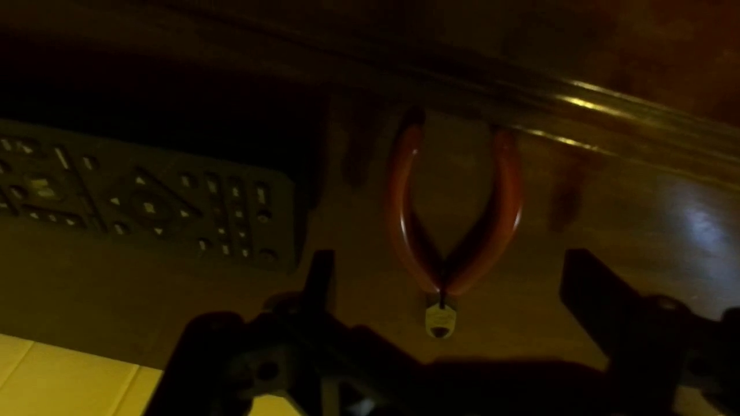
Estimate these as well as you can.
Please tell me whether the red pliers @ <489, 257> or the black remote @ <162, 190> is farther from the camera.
red pliers
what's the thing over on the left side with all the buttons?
a black remote control
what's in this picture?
a dim view of a dark, shiny brown surface with red-handled pliers and a black remote on it, and a black gripper at the bottom edge.
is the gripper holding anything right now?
no, nothing
